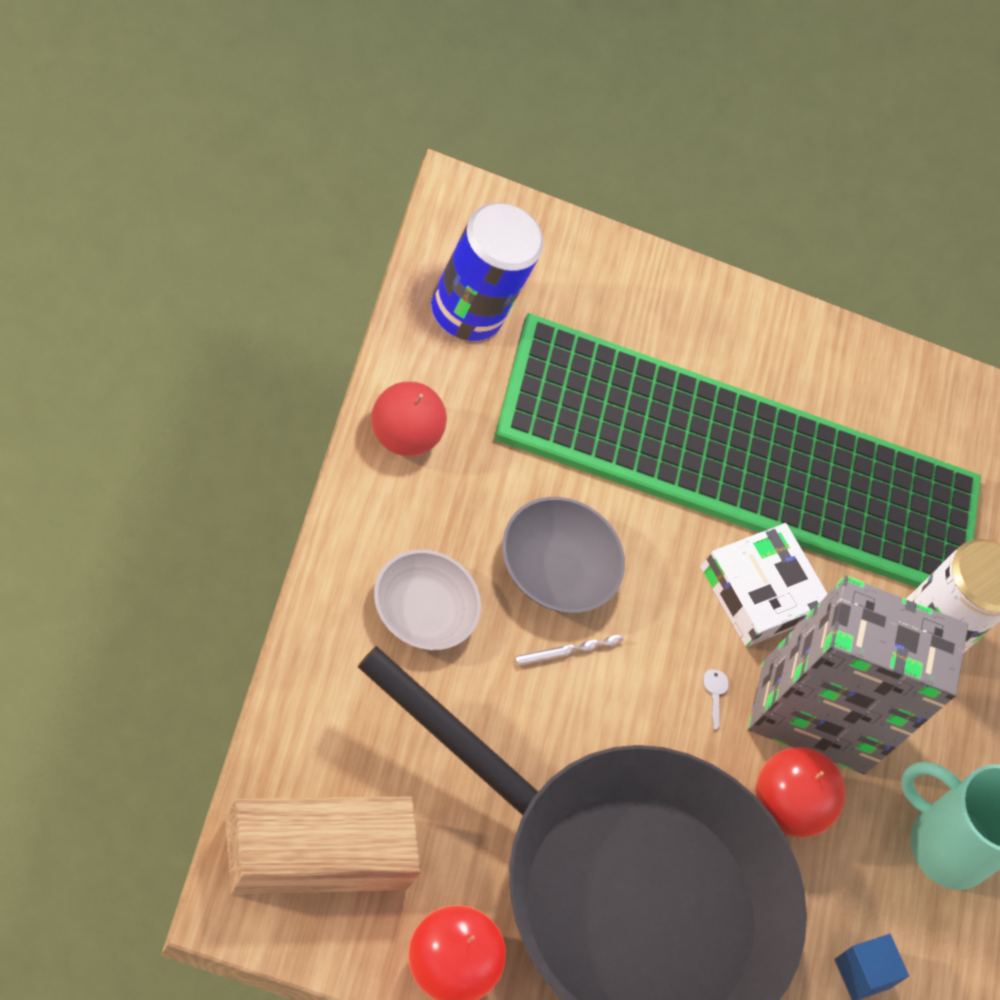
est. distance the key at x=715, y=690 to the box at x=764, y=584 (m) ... 0.10
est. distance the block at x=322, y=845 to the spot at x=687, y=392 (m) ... 0.56
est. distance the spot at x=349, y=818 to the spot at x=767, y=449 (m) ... 0.53
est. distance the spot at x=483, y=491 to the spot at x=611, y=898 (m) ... 0.36
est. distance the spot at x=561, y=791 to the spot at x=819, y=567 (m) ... 0.35
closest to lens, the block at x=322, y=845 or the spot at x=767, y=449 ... block at x=322, y=845
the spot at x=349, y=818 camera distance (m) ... 1.74
